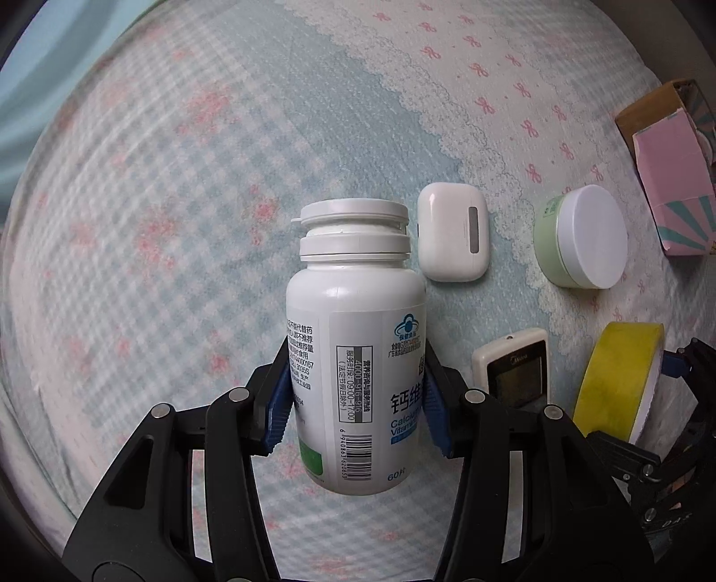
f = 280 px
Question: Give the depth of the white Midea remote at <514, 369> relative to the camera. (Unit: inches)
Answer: Roughly 5.8 in from the viewpoint.

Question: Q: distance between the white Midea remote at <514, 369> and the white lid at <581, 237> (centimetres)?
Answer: Approximately 9.2 cm.

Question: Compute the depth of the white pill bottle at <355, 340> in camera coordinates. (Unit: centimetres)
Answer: 7.5 cm or so.

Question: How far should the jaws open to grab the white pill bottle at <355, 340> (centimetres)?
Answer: roughly 4.4 cm

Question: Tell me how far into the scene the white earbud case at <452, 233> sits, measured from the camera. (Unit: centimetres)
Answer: The white earbud case at <452, 233> sits about 14.6 cm away.

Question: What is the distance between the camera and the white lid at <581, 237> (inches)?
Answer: Depth: 4.9 in.

